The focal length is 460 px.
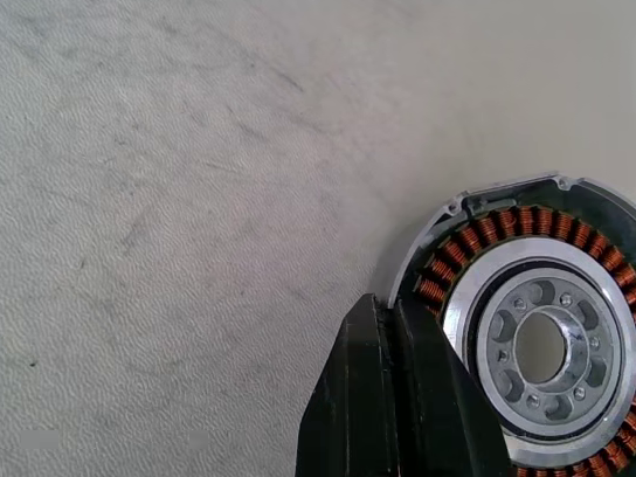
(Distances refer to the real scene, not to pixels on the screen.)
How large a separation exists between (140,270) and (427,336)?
0.197 ft

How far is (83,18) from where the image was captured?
0.345 ft

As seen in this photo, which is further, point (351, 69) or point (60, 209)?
point (351, 69)

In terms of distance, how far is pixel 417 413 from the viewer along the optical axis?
67mm

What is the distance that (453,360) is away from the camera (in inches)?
2.86

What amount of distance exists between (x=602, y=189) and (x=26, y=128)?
133 millimetres

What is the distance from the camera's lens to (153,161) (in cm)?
10.4

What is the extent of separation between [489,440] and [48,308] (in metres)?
0.082

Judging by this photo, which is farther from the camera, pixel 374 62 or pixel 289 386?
pixel 374 62

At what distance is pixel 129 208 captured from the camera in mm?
100

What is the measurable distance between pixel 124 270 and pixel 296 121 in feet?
0.186

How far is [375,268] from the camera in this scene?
11.8 centimetres

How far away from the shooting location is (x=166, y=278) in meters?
0.099

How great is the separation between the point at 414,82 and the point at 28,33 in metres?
0.101

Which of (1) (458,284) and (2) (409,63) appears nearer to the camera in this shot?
(1) (458,284)

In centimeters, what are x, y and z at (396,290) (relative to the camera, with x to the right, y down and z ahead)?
(1.7, 1.1, 9.5)

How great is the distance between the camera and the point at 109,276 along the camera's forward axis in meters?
0.095

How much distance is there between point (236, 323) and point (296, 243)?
0.024 metres

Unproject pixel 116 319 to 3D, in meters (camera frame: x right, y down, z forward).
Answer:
(-0.041, 0.016, 0.094)

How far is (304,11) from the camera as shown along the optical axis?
0.131m

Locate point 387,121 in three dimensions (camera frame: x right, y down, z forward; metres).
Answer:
(0.020, -0.034, 0.133)
